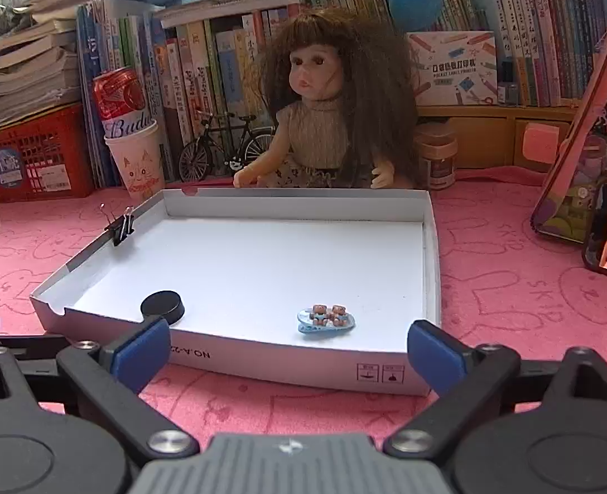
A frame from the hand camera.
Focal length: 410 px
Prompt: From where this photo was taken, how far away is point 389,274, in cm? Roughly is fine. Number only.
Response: 34

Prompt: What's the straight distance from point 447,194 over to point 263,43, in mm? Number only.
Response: 317

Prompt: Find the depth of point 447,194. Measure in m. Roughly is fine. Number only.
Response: 0.47

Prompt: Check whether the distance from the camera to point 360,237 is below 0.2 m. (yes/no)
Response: no

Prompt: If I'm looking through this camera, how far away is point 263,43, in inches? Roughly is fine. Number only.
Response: 21

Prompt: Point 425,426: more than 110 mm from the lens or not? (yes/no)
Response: no

